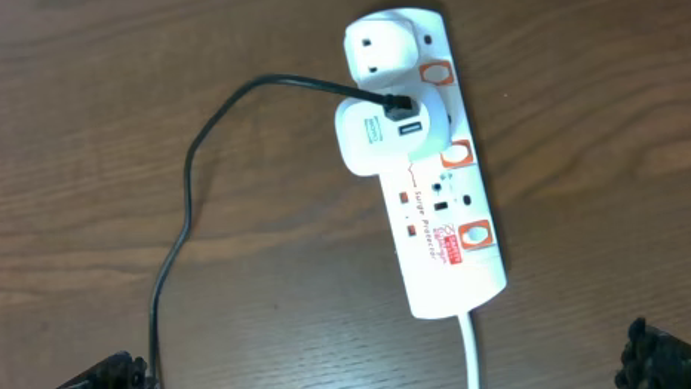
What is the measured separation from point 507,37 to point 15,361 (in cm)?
47.2

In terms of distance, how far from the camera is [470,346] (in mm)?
318

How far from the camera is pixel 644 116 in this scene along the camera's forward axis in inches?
12.21

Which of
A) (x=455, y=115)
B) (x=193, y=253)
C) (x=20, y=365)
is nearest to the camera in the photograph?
(x=455, y=115)

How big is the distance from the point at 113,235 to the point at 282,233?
14.4cm

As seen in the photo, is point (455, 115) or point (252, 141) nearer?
point (455, 115)

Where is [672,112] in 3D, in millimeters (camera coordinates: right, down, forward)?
(215, -54, 306)

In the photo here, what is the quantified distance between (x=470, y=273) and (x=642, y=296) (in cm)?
11.7

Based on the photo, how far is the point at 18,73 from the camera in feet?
1.369

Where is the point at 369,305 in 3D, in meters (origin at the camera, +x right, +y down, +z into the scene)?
(0.018, 0.080, 0.347)

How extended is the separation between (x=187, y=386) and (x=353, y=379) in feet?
0.438

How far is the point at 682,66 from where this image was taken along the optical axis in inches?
12.03

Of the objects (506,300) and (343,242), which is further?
(343,242)

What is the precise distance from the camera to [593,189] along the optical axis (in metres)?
0.316

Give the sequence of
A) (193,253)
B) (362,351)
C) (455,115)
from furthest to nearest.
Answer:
(193,253) > (362,351) > (455,115)

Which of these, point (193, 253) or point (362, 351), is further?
point (193, 253)

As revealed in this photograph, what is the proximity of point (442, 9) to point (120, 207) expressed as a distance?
0.292 meters

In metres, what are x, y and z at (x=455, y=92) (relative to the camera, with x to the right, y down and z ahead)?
(0.073, -0.067, 0.316)

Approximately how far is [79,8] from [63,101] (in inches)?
3.08

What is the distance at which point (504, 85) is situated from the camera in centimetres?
33.0

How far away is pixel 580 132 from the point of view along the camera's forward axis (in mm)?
319

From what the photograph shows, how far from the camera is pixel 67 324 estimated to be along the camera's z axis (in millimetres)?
402

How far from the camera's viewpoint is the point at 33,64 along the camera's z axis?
414mm
